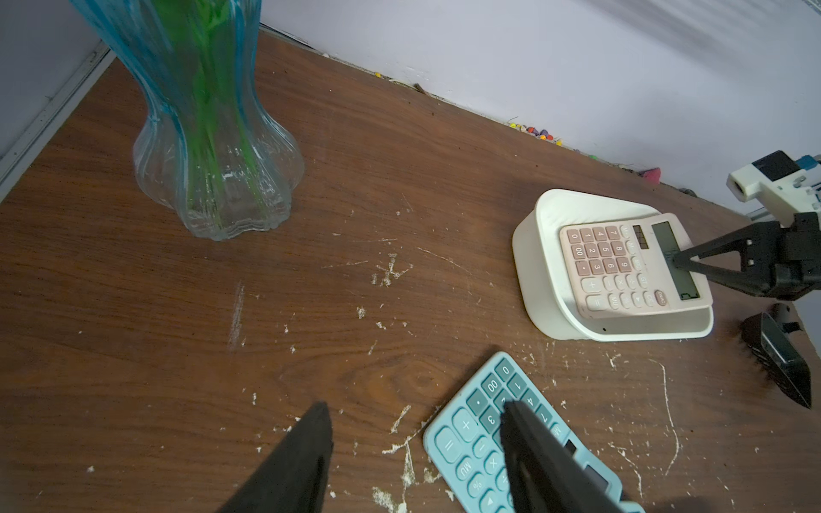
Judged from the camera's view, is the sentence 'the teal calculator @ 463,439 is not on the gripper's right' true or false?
False.

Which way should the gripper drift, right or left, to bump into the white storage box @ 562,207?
Right.

